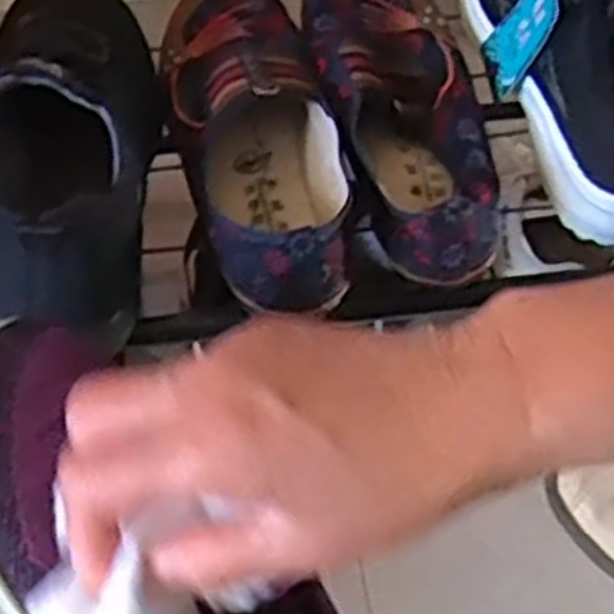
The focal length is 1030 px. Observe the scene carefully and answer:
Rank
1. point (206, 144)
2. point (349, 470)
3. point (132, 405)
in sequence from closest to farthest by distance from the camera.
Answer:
point (349, 470), point (132, 405), point (206, 144)

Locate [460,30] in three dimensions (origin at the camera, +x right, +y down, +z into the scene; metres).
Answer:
(0.099, -0.178, 0.655)

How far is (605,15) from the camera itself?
1.733 feet

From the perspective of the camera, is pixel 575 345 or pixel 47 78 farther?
pixel 47 78

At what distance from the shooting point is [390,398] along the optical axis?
292mm

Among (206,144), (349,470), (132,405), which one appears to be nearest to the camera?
(349,470)

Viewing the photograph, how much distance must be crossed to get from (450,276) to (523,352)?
0.229 meters

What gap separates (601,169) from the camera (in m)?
0.553

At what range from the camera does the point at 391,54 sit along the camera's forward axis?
59.2cm

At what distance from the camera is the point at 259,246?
0.491 m

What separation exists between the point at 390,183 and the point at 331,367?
0.945 ft

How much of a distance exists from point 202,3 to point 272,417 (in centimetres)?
37.9

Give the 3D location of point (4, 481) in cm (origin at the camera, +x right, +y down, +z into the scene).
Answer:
(-10.4, 6.0, 35.2)

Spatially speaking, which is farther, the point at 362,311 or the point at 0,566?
the point at 362,311

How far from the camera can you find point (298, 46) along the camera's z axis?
0.575 metres

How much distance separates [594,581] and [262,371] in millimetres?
543

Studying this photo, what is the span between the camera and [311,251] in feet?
1.598

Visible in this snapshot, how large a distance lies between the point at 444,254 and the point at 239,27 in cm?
18.4

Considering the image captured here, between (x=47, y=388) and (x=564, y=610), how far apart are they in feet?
1.657

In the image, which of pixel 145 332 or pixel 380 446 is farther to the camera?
pixel 145 332

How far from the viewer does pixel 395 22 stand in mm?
604

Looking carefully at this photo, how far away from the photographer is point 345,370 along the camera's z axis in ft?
0.987

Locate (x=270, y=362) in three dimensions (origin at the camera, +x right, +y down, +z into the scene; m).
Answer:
(-0.011, 0.016, 0.300)
